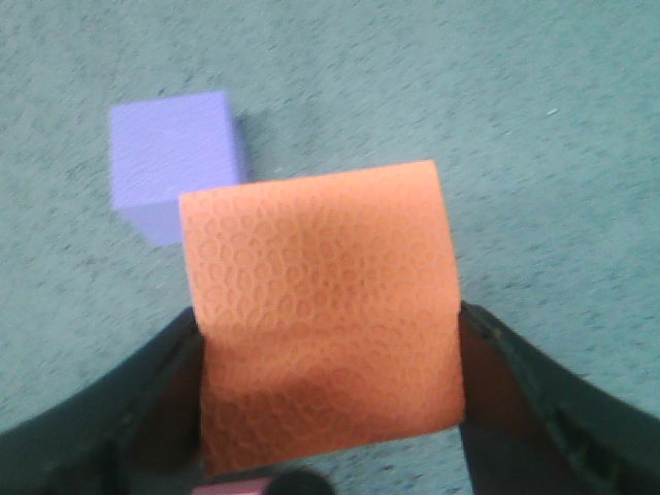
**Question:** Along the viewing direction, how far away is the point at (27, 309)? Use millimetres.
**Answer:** 290 millimetres

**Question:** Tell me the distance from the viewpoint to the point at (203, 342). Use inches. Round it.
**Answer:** 4 inches

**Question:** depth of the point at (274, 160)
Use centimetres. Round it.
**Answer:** 32 centimetres

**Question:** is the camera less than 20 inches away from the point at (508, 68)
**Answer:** yep

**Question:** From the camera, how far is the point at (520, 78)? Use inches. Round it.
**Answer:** 13 inches

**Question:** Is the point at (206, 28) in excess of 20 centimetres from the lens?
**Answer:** yep

